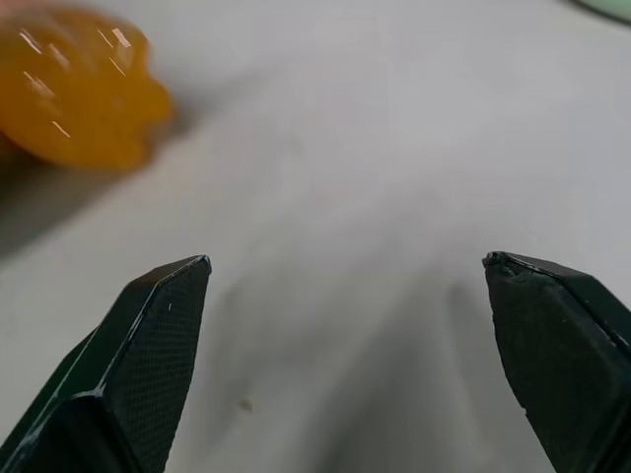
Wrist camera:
distance camera point (269, 391)
Answer:
roughly 10.5 centimetres
For this image, determine the depth of point (532, 302).
Answer:
roughly 7.6 centimetres
Point (16, 73) is how far from the camera?
Answer:
roughly 11.4 centimetres
camera to point (420, 382) distance pls
Answer:
roughly 10.6 centimetres
the camera and point (336, 337) more than 5 centimetres apart?
Answer:
yes
Point (348, 306): more than 8 centimetres from the lens or not?
Answer:
yes
depth from camera for point (382, 297)
Answer:
roughly 12.3 centimetres
